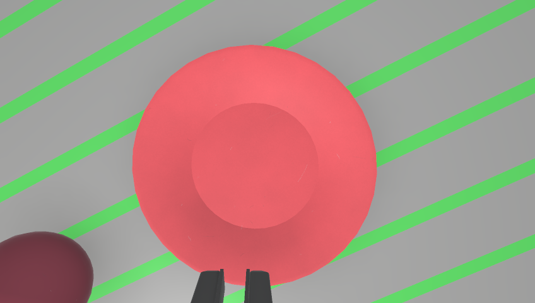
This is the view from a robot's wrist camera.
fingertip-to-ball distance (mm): 129
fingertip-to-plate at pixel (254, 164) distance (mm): 98
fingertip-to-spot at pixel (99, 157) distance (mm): 150
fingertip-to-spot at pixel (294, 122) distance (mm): 111
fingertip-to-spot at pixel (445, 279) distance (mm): 168
